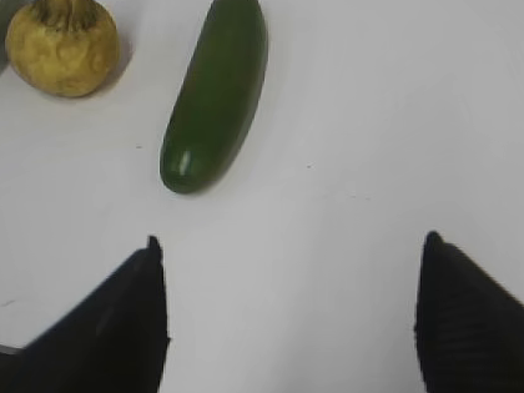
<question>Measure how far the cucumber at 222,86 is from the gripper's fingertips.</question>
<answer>0.287 meters in a straight line.</answer>
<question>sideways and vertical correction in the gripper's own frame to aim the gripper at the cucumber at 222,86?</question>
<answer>Move the gripper 0.040 meters to the left and 0.048 meters down.</answer>
